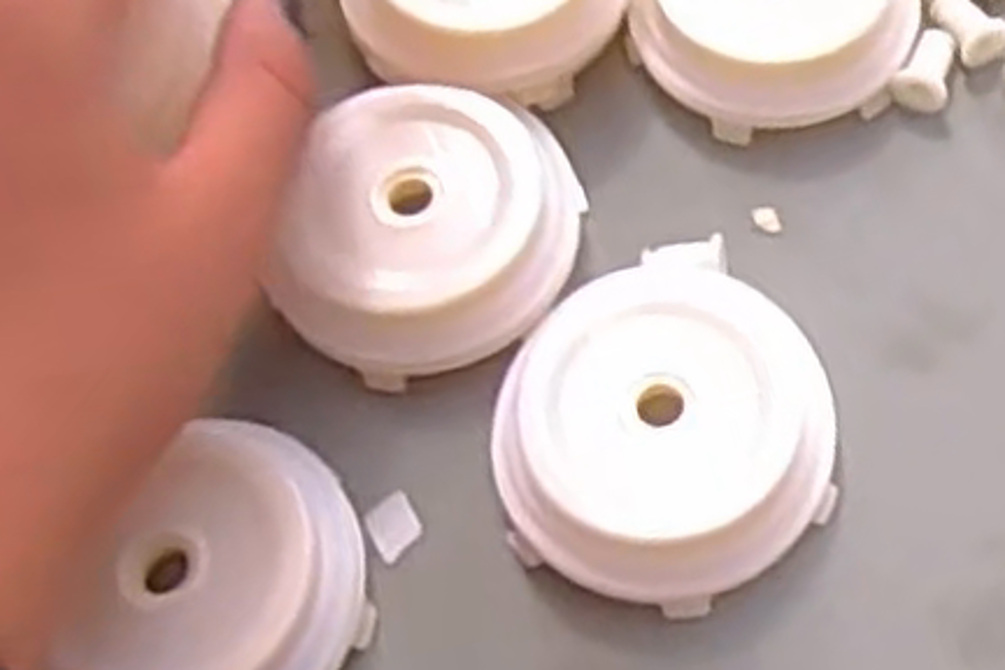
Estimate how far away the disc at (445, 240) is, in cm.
28.6
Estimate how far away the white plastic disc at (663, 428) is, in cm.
27.0
